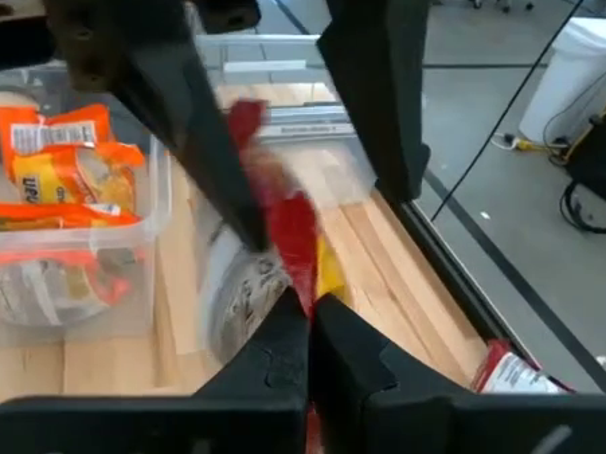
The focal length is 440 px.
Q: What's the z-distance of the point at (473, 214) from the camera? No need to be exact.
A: 78 inches
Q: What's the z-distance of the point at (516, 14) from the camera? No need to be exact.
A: 171 inches
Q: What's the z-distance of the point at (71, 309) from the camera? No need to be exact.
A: 13 inches
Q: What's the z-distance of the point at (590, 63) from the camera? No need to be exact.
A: 86 inches
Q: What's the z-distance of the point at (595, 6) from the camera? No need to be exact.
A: 168 inches
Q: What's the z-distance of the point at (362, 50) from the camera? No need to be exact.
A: 5 inches
